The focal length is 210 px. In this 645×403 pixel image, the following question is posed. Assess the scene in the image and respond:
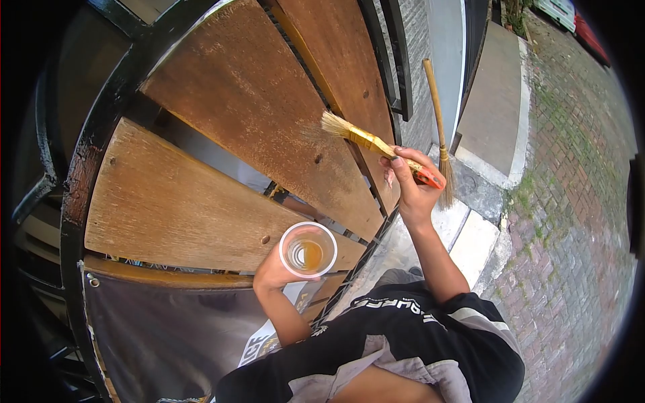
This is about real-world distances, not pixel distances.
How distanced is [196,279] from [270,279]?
5.06 inches

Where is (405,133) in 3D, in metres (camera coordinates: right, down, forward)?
(0.334, -0.315, 0.807)

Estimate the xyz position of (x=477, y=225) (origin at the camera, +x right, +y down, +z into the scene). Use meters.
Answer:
(1.118, 0.145, 1.247)

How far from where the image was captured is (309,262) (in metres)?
0.40

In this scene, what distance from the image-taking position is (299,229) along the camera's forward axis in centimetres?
34.9

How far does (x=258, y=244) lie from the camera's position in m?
0.34

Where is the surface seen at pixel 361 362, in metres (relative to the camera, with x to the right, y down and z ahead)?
(0.035, 0.162, 0.168)

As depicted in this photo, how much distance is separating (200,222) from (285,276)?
174 mm

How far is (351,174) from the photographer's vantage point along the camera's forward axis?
0.48 meters

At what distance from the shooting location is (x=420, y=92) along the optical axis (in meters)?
0.79

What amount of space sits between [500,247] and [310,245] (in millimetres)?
1593

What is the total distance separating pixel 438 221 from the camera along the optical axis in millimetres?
1311

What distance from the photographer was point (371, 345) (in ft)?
0.66

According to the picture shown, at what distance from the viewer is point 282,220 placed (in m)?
0.35

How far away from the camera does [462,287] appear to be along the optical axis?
31.2 cm

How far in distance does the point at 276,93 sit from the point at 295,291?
0.54 m
